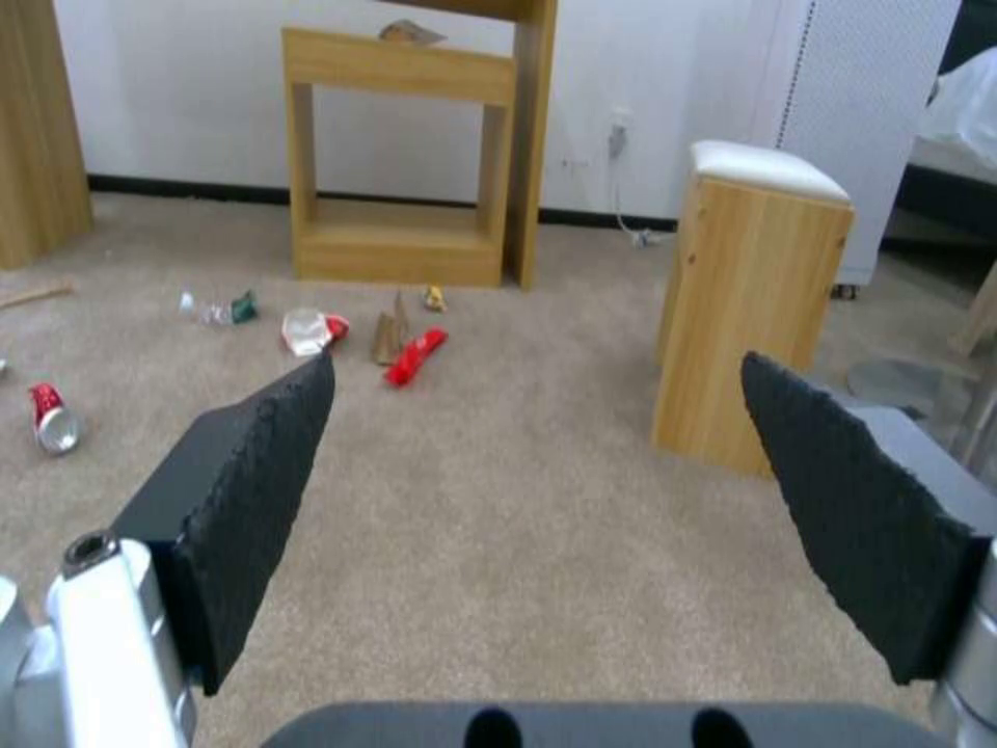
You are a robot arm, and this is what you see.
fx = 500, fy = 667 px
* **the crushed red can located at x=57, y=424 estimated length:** 9.9 cm
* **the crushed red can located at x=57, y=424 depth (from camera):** 75.2 cm
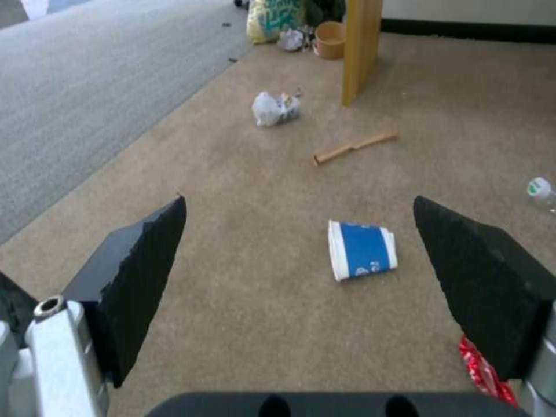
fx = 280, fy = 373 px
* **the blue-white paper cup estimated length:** 12.0 cm
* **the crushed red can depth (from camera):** 35.6 cm
